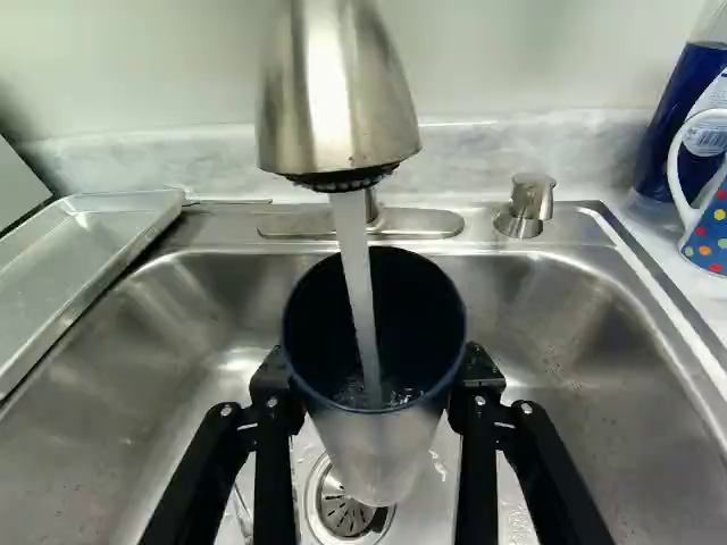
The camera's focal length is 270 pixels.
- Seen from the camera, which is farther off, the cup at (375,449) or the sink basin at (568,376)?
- the sink basin
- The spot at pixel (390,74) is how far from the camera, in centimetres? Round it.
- roughly 8 centimeters
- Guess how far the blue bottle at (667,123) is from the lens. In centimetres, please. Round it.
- roughly 26 centimeters
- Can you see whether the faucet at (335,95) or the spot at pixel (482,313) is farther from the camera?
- the spot at pixel (482,313)
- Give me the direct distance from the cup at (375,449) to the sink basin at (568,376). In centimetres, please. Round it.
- roughly 32 centimeters
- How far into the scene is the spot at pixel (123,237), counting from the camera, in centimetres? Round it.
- roughly 36 centimeters
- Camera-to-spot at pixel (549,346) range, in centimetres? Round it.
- roughly 33 centimeters
